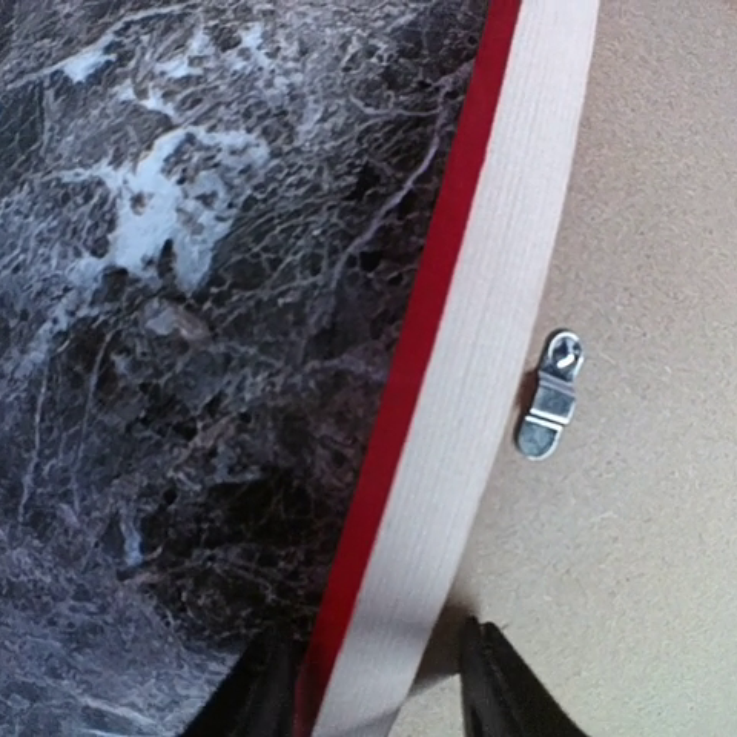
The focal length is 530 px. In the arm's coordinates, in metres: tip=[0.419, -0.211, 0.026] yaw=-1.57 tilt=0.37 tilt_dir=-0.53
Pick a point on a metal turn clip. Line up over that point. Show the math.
Metal turn clip: pixel (553, 406)
Where the gripper would land: (376, 649)
Offset right in the picture: about 0.033 m
Offset up in the picture: about 0.047 m
Picture right, in the arm's axes = (cos(yaw), sin(yaw)) = (cos(-1.57), sin(-1.57)) = (0.001, -1.000)
Picture up, in the arm's axes = (-sin(yaw), cos(yaw)) = (1.000, 0.001)
Move = offset right * picture right + offset up * picture up = 0.033 * (0.001, -1.000) + 0.047 * (1.000, 0.001) = (0.047, -0.033) m
Goal = tip + move = (0.419, -0.211) + (0.047, -0.033) = (0.466, -0.244) m
Distance to move = sqrt(0.047^2 + (-0.033)^2) = 0.057 m
Lined up before the move (within 0.02 m)? 0.057 >= 0.02, so no
